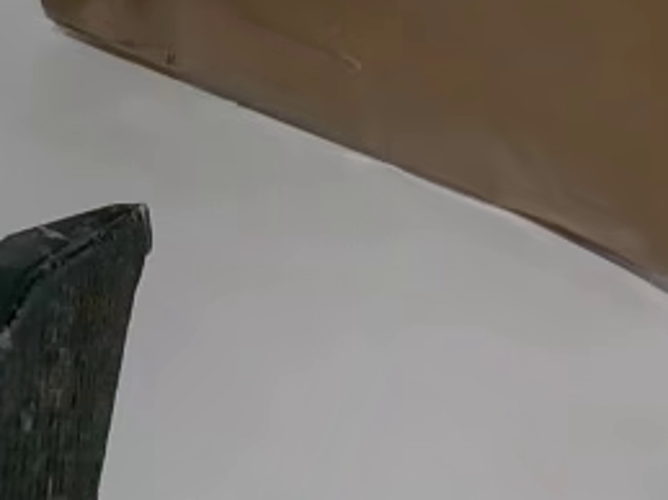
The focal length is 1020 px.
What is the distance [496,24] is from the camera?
0.242 meters

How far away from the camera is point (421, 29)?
0.832 ft

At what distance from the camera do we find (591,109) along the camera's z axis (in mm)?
241

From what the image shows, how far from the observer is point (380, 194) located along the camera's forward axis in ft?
0.878

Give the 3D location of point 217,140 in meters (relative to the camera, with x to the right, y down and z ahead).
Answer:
(-0.032, -0.031, 0.283)

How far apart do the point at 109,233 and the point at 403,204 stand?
0.175m

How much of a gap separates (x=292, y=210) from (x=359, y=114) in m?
0.033

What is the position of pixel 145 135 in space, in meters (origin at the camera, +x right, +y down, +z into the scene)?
(-0.052, -0.032, 0.285)

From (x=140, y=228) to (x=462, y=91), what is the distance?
165 mm

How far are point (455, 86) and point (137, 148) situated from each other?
0.292 feet

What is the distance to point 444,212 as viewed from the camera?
26.3cm

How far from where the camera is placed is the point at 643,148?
9.35 inches

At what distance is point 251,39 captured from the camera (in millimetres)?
282

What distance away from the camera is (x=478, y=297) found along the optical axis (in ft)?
0.807

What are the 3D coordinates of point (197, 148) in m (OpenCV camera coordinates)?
(-0.037, -0.028, 0.281)

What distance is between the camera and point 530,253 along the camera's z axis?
0.253m
